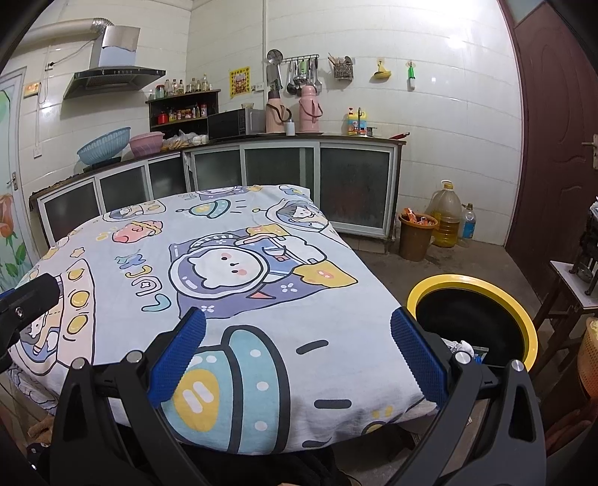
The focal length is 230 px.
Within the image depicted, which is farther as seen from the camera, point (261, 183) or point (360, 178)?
point (261, 183)

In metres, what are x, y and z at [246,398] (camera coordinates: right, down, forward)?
(-0.044, 0.129, 0.155)

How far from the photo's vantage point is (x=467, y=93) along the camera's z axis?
116.4 cm

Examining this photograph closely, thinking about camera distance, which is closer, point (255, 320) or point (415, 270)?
point (255, 320)

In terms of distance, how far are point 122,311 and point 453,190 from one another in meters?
2.08

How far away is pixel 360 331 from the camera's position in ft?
0.72

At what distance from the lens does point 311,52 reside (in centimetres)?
150.0

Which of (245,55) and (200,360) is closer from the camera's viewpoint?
(200,360)

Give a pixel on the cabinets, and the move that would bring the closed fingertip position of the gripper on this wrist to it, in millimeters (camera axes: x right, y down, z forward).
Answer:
(284, 168), offset (-97, -538, 1369)

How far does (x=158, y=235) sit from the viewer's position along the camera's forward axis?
0.47 meters

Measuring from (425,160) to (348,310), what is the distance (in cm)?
179.6

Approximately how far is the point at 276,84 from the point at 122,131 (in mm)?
1397

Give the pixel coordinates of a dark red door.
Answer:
[553,150]

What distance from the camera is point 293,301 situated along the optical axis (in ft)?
0.90

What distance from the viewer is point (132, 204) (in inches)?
56.81

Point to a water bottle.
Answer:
[468, 221]

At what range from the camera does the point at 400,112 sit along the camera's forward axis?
1489mm

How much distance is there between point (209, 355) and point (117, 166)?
1.75 meters

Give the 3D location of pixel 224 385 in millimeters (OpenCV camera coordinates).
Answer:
(-65, 123, 164)

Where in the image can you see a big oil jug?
[447, 213]

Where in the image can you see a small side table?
[572,284]

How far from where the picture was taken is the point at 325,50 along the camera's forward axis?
4.755ft
